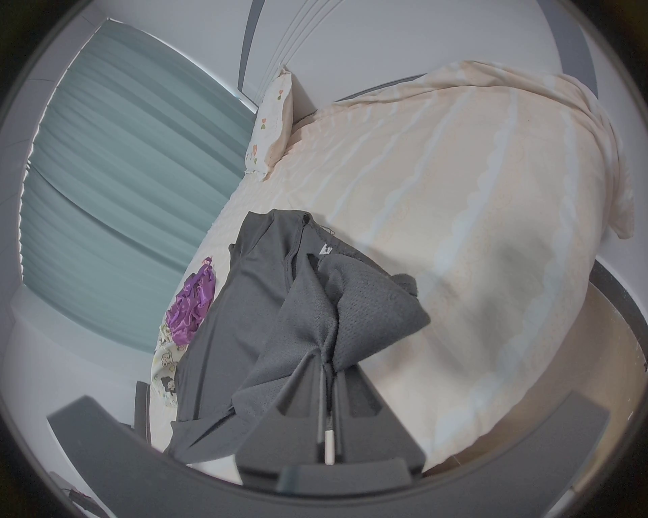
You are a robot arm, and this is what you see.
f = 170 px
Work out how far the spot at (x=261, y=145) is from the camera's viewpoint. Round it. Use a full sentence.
The z-distance from the camera to the spot at (x=261, y=145) is 57 cm.
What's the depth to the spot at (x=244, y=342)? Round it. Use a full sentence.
The spot at (x=244, y=342) has a depth from the camera of 22 cm.
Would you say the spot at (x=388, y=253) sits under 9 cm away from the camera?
no
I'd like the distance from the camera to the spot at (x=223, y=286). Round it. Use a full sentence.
Looking through the camera, the spot at (x=223, y=286) is about 37 cm away.
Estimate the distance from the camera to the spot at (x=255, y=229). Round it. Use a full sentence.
The spot at (x=255, y=229) lies at roughly 36 cm from the camera.
